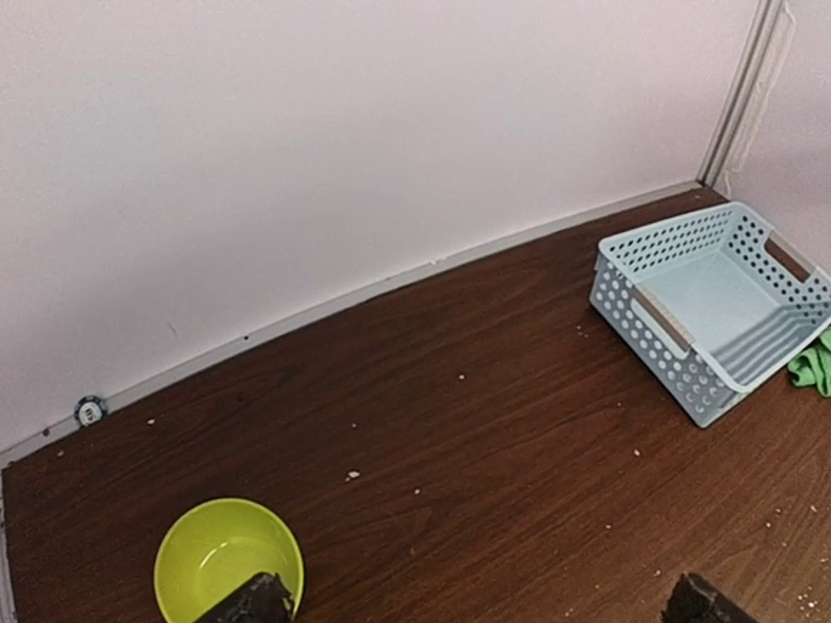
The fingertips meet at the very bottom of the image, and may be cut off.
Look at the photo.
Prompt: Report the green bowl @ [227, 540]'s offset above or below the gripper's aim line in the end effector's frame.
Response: Down by 6.7 inches

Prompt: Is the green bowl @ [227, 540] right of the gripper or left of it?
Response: Left

